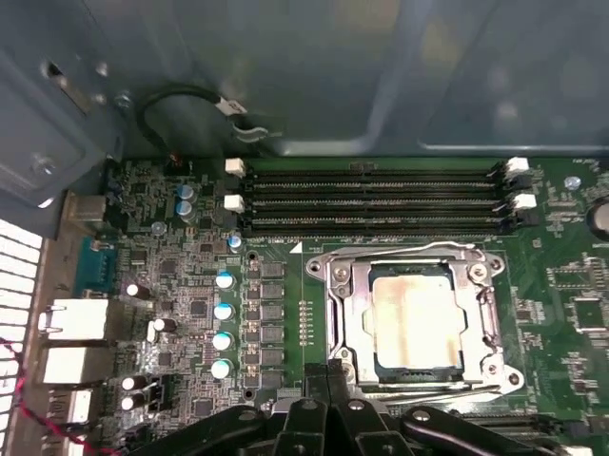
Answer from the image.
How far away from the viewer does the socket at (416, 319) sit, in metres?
about 0.179 m
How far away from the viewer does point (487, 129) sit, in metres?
about 0.191 m
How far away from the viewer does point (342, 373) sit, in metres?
about 0.145 m
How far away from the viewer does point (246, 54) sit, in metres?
about 0.143 m
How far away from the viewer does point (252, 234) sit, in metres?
about 0.193 m
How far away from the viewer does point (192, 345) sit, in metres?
about 0.181 m
